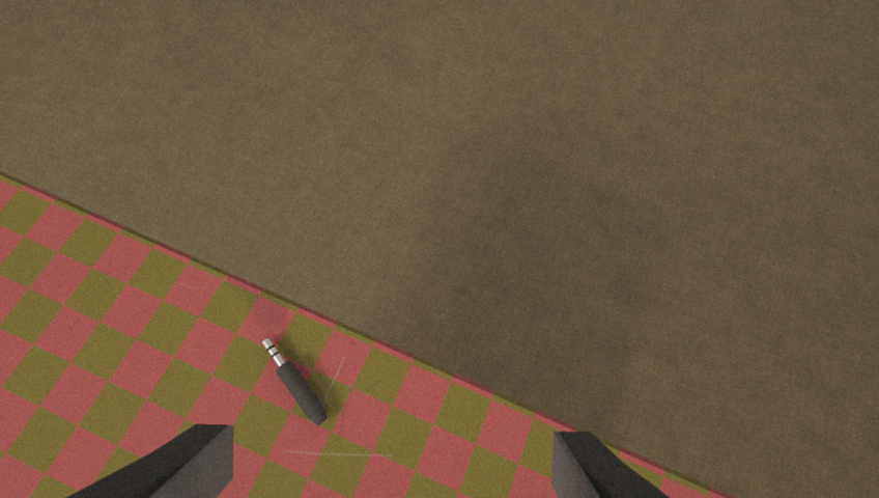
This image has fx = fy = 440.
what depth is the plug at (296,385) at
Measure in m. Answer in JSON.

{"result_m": 0.176}

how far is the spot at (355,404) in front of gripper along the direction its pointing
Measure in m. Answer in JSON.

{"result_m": 0.059}

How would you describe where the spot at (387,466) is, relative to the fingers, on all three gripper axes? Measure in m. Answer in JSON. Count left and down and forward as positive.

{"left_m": 0.007, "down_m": 0.030, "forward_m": 0.050}

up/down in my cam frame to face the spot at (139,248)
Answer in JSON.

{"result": "up"}

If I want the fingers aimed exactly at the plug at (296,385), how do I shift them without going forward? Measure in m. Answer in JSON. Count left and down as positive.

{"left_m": 0.044, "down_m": -0.001}

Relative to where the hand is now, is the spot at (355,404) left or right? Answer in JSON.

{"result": "left"}

